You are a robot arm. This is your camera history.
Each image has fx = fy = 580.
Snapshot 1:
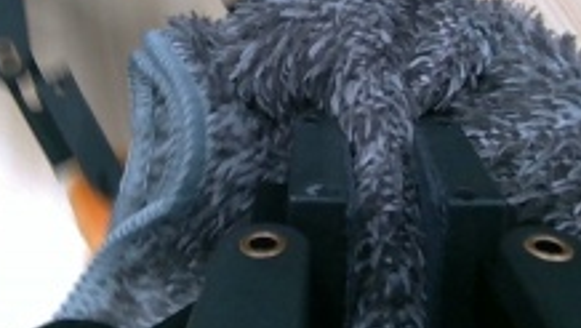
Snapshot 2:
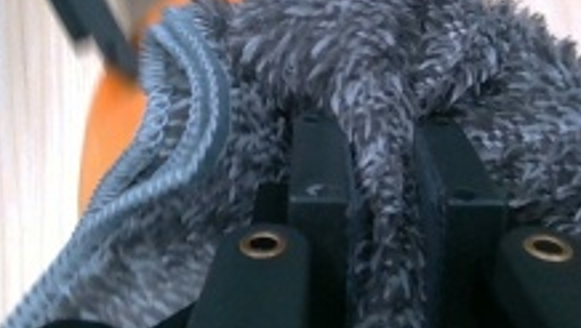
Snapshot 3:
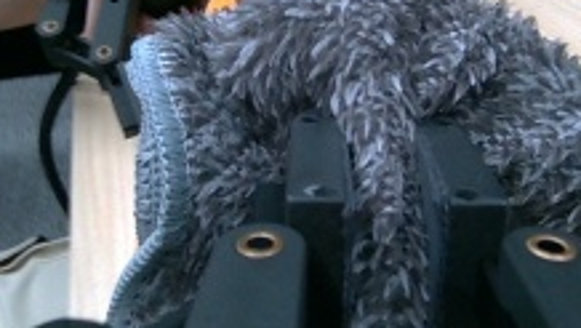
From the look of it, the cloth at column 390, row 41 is 9.9 cm from the camera.
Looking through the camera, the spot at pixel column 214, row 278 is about 6.4 cm away.
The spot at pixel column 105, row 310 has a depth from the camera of 26.5 cm.
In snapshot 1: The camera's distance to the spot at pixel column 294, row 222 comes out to 7.4 cm.
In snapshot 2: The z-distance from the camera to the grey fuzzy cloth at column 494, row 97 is 10.3 cm.
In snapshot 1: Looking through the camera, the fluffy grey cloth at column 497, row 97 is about 9.8 cm away.
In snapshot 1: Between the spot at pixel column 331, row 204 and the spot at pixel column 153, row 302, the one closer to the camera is the spot at pixel column 331, row 204.
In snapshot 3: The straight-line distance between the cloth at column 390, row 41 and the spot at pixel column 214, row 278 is 5.5 cm.
